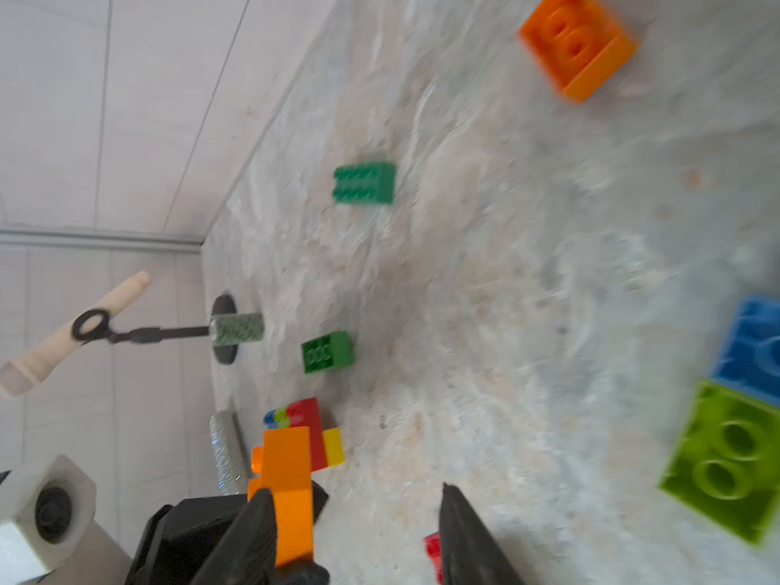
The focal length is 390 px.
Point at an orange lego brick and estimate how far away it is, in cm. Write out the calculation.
Position in the image: (578, 42)
Endpoints: (540, 3), (609, 78)
Apparent span = √((609 − 540)² + (78 − 3)²) = 102 px
Actual span ≈ 5.3 cm
Depth = focal length × actual span ÷ apparent span = 390 × 5.3 ÷ 102 = 20.3 cm
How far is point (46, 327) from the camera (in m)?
0.709
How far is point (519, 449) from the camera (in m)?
0.240
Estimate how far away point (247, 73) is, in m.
0.466
